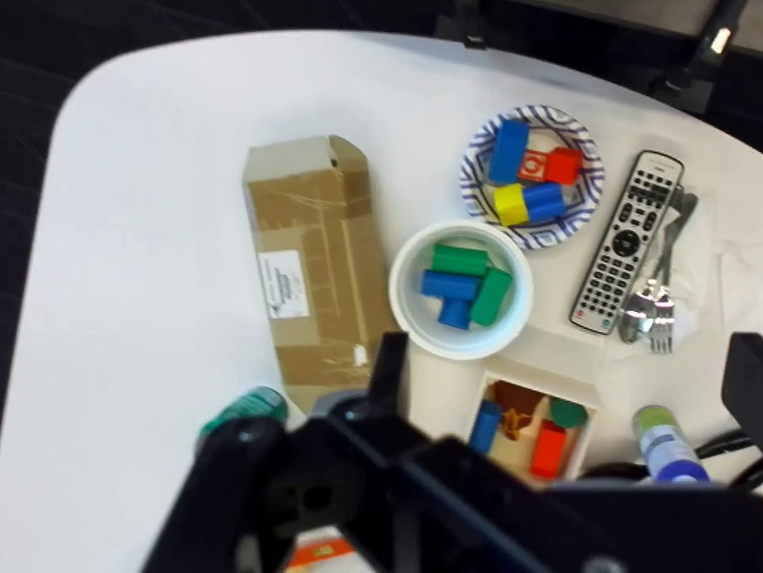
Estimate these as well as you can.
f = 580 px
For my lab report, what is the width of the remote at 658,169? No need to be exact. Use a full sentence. The width across the remote at 658,169 works out to 2 in.
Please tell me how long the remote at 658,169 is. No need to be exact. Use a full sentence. The maximum extent of the remote at 658,169 is roughly 8 in.
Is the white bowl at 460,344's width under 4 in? No.
